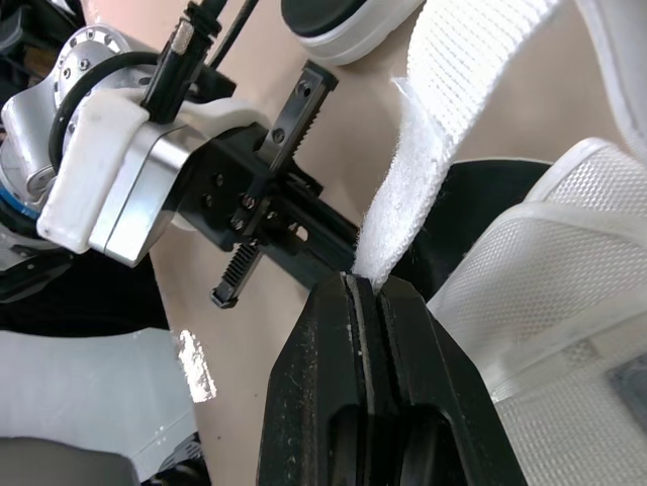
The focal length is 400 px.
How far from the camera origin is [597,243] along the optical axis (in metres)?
0.110

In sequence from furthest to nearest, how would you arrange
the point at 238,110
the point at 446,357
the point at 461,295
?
the point at 238,110 > the point at 461,295 > the point at 446,357

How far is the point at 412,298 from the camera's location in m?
0.075

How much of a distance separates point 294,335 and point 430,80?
0.170 ft

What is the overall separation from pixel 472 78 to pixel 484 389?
0.051 metres

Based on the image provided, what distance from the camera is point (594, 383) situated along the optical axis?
0.099 meters

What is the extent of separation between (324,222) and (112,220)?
0.079 m

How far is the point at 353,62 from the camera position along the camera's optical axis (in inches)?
9.13

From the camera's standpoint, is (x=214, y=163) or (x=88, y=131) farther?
(x=214, y=163)

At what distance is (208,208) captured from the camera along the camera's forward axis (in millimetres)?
158

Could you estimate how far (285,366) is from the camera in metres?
0.065

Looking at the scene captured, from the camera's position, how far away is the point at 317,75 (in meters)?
0.143

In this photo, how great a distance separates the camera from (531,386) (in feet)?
0.351

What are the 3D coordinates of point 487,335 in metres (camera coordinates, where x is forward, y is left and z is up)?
(0.119, -0.049, -0.027)

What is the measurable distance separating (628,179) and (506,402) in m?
0.072

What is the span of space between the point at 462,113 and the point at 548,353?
0.247 ft

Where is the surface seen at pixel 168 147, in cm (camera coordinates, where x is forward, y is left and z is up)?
(10.9, 4.3, 2.7)

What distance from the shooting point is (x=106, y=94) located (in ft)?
0.345

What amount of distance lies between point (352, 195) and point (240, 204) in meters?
0.083

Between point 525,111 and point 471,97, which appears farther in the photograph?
point 525,111

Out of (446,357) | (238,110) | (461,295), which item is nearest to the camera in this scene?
(446,357)

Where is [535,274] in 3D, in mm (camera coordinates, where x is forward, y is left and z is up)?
(116, -62, -9)

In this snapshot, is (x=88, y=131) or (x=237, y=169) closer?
(x=88, y=131)
